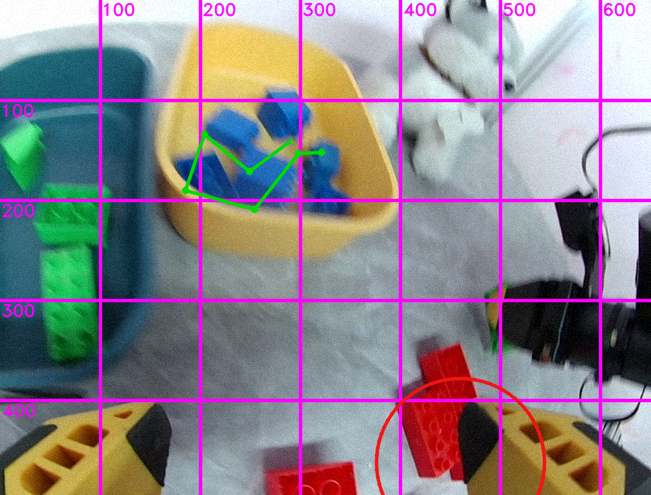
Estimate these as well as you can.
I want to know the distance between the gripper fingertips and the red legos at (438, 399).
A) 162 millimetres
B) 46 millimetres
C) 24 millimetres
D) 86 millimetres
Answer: A
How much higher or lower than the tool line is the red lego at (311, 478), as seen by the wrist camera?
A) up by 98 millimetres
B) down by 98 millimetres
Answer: B
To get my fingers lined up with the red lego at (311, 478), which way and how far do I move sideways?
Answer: Left by 5 millimetres
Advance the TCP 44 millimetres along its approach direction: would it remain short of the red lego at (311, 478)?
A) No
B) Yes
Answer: A
